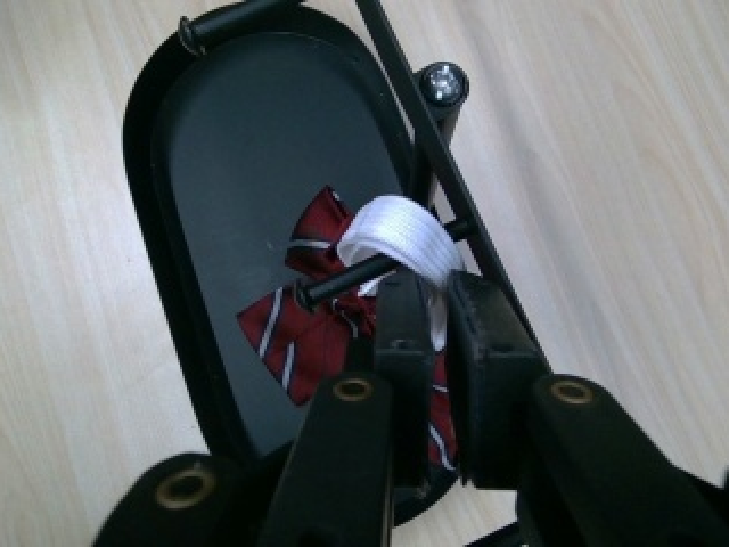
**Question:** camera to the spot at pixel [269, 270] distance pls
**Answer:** Approximately 0.291 metres.

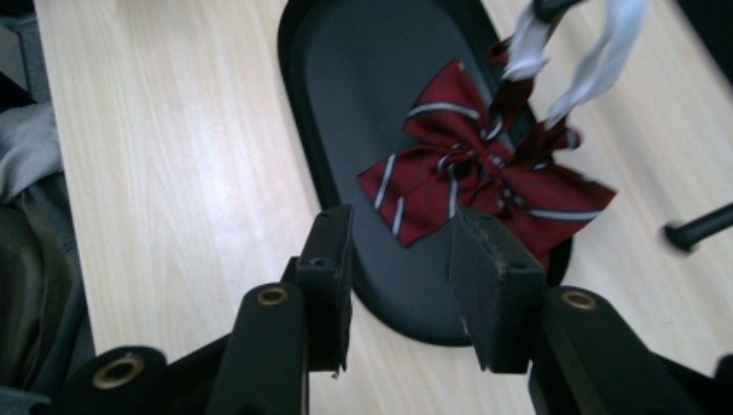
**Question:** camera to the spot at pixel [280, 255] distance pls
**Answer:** Approximately 0.276 metres.

